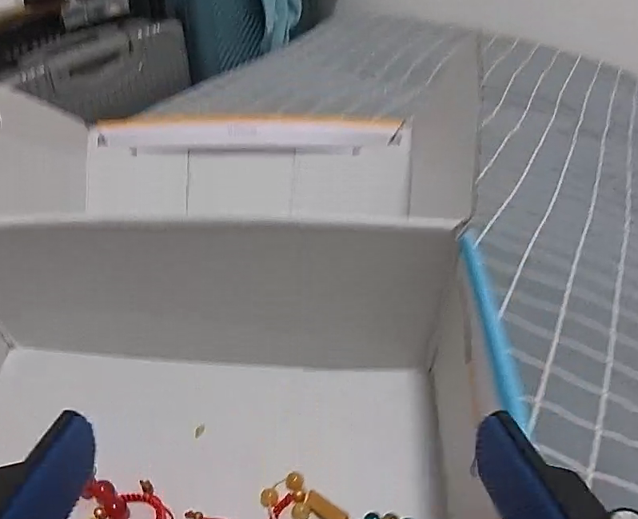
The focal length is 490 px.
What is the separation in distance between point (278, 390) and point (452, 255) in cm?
14.4

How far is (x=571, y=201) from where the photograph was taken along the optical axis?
56.3 cm

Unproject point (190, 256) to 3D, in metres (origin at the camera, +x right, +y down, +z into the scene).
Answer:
(-0.074, -0.002, 0.279)

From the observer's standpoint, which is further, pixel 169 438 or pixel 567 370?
pixel 567 370

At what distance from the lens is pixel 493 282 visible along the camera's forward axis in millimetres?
419

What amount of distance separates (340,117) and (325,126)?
284 millimetres

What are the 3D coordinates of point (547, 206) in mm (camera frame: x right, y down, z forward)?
(275, -66, 548)

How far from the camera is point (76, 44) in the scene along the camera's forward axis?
2.478 feet

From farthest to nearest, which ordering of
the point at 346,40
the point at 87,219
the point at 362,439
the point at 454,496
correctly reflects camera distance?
the point at 346,40
the point at 362,439
the point at 87,219
the point at 454,496

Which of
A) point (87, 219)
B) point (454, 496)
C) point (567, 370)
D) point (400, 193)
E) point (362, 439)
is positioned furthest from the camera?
point (400, 193)

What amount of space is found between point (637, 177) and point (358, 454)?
2.033 feet

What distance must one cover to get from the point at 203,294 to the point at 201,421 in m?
0.08

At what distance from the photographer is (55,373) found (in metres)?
0.32

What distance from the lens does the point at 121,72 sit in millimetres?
800

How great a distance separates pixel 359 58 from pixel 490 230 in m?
0.64

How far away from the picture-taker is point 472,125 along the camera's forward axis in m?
0.27

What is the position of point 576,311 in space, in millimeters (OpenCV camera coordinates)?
(226, 43, 389)

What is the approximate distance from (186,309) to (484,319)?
0.605 ft

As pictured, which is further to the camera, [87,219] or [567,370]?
[567,370]

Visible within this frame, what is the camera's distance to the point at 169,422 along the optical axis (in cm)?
29.5

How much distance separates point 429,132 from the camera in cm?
39.8

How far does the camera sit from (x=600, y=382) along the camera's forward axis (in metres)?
0.32

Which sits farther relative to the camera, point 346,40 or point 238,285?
point 346,40
